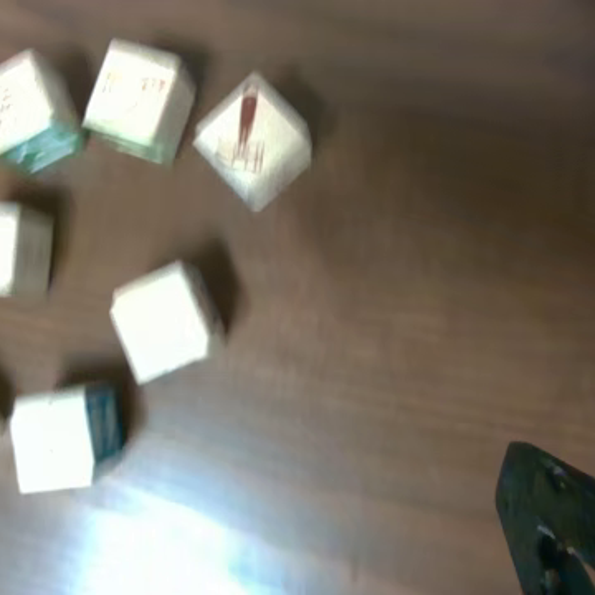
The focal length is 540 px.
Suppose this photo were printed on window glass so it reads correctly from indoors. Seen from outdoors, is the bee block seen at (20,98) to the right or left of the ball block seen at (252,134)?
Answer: Right
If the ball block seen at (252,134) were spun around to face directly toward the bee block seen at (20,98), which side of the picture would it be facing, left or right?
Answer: Left
